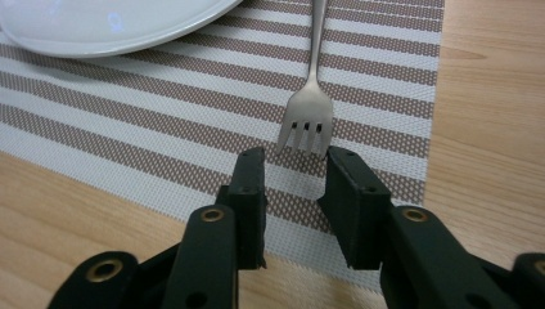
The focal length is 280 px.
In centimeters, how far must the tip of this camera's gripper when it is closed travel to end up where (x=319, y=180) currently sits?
1.6

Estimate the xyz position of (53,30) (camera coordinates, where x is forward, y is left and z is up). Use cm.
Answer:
(18.8, 14.8, 8.4)

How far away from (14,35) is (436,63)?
0.25m

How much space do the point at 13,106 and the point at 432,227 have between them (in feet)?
0.73

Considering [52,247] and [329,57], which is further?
[329,57]

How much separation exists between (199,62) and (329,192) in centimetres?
12.1

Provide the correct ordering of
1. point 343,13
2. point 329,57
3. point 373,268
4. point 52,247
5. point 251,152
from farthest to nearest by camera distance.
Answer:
point 343,13, point 329,57, point 52,247, point 251,152, point 373,268

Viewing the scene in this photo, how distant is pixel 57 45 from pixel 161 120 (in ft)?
0.28

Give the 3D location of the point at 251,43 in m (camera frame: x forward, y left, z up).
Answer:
(0.175, 0.013, 0.069)

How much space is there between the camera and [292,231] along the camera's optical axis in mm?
112

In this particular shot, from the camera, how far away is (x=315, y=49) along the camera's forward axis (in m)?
0.16

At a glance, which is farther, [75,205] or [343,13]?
[343,13]

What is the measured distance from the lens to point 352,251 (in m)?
0.07

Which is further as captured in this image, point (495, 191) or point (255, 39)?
point (255, 39)

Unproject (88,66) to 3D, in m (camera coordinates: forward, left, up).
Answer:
(0.180, 0.119, 0.057)

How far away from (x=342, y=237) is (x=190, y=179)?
0.249 feet

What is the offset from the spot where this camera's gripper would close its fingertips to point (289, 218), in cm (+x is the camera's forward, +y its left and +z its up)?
(0.2, 0.2, -2.0)

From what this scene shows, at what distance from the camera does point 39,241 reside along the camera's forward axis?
12.1cm

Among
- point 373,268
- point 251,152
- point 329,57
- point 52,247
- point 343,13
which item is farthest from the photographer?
point 343,13

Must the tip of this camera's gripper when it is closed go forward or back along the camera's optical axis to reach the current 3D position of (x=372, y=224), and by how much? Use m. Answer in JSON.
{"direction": "back", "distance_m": 0.041}

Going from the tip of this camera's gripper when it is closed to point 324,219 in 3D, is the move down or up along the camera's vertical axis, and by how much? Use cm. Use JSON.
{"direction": "down", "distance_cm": 2.0}

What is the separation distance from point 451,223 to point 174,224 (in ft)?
0.37

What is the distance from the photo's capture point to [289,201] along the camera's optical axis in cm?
11.8

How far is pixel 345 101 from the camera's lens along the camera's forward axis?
0.471ft

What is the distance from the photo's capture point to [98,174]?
135 mm

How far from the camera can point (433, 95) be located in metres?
0.14

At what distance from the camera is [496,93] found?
0.14 metres
